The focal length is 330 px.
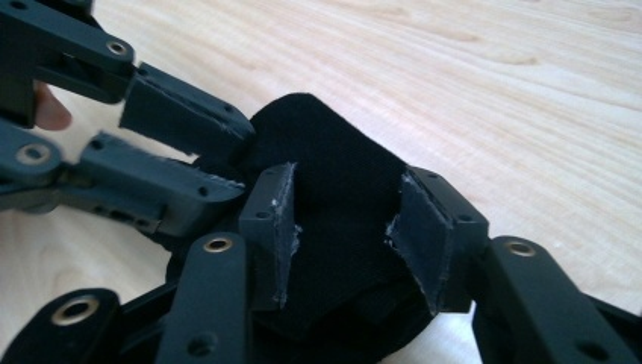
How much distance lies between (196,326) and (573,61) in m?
0.214

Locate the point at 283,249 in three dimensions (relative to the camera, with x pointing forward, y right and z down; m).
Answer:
(0.076, -0.008, 0.016)

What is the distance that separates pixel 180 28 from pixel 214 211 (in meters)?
0.177

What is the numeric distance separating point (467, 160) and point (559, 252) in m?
0.048

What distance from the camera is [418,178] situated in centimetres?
8.5

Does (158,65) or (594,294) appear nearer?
(594,294)

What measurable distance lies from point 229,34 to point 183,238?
0.516ft

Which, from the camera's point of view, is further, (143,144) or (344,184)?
(143,144)

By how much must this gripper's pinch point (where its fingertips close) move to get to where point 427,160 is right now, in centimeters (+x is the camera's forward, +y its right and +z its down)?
(3.2, 3.8, -1.6)

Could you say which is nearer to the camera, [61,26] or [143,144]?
[61,26]

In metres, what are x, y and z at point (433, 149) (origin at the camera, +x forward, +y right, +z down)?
(0.147, 0.051, -0.014)

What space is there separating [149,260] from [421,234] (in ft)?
0.343

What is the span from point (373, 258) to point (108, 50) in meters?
0.100

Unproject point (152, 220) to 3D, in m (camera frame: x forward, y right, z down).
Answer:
(0.091, -0.047, 0.011)

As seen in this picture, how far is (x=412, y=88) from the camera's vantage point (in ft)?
0.554

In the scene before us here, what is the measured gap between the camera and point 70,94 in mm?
185

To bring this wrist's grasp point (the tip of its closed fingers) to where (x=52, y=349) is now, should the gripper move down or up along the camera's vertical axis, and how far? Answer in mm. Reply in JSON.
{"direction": "down", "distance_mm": 17}

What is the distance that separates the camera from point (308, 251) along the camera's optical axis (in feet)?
0.309

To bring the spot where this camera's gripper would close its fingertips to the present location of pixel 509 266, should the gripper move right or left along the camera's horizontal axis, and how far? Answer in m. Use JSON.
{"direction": "right", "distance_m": 0.024}

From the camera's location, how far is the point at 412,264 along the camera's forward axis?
0.081 metres

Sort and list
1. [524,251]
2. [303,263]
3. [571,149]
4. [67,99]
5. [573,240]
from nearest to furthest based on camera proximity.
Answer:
[524,251] < [303,263] < [573,240] < [571,149] < [67,99]

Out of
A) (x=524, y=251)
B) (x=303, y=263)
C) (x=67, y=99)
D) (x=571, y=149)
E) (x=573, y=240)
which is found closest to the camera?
(x=524, y=251)

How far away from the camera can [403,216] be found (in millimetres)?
90

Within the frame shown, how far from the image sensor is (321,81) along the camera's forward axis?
0.177m

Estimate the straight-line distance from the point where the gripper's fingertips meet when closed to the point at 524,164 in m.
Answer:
0.084

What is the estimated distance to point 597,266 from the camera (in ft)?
0.377

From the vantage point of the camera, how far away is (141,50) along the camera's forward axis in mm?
203
